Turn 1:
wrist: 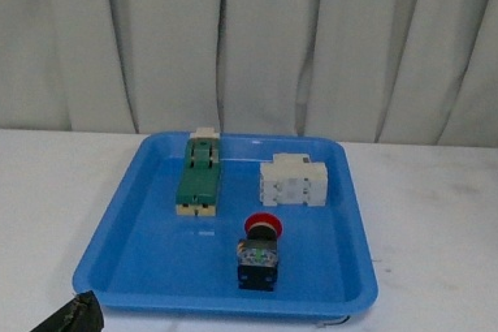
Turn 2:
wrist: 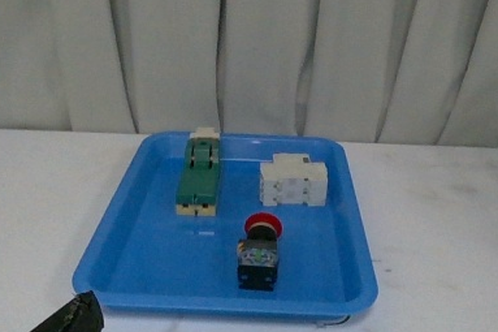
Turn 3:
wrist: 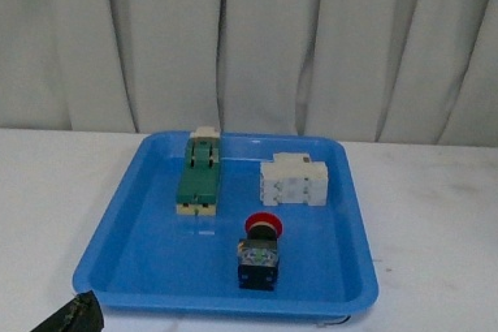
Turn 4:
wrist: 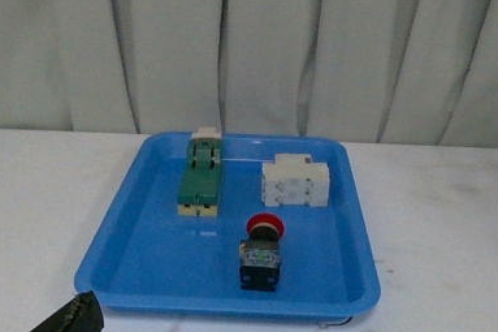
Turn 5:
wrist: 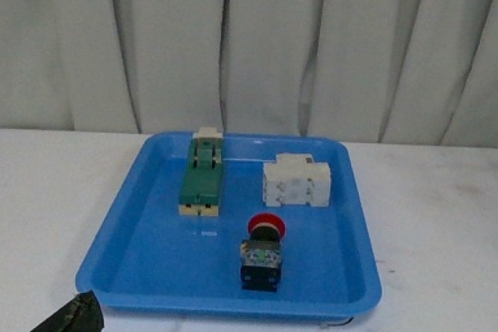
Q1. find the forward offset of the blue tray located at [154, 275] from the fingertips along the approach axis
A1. 31 centimetres

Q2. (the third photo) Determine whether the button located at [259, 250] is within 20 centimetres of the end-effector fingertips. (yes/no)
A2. No

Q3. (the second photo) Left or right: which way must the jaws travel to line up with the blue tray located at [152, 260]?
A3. Left

